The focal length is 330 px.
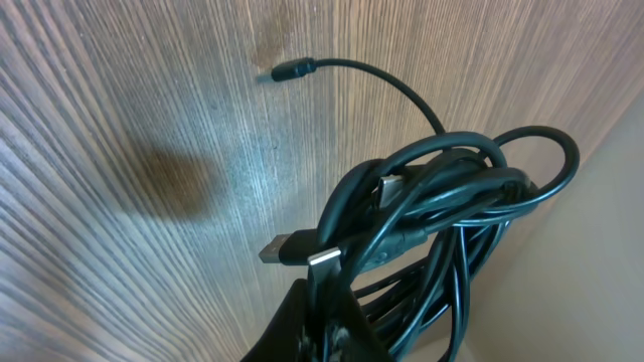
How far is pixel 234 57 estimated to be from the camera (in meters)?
0.172

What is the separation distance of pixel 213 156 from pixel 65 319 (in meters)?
0.191

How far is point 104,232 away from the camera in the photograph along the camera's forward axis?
0.706 feet

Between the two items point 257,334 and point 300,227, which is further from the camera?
point 257,334

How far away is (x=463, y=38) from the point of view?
0.731 feet

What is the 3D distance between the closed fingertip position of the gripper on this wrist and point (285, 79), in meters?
0.135

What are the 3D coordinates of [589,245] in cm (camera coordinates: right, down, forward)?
(40.5, 9.7, 49.1)

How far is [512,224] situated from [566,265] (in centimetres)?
13.4

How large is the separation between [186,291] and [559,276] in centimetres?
59.5

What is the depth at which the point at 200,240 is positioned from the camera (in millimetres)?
257

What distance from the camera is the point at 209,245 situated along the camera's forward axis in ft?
0.869

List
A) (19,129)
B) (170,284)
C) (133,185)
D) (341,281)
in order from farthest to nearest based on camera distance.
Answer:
(170,284), (133,185), (19,129), (341,281)

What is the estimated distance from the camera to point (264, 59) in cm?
17.9

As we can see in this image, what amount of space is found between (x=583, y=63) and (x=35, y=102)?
407 millimetres

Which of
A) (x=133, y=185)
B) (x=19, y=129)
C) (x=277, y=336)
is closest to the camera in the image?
(x=277, y=336)

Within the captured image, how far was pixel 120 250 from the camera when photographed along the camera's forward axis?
231 millimetres

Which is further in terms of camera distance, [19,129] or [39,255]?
[39,255]

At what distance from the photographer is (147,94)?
167 millimetres

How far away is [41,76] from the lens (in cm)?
14.5

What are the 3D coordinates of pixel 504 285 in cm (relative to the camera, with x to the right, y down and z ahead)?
(38.6, 21.9, 68.7)

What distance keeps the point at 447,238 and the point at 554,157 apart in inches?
15.30

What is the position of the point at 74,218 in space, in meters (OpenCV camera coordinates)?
(-0.153, 0.023, 0.200)

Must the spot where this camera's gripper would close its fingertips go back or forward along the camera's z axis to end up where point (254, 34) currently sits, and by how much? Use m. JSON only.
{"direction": "forward", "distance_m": 0.073}

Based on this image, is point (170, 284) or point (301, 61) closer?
point (301, 61)

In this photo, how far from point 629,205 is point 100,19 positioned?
0.584 m

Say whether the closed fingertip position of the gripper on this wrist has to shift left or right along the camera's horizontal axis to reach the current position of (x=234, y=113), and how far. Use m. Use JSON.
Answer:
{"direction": "left", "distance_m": 0.051}

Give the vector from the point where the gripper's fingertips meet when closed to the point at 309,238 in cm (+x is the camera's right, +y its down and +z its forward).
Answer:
(-0.3, -1.6, 0.9)
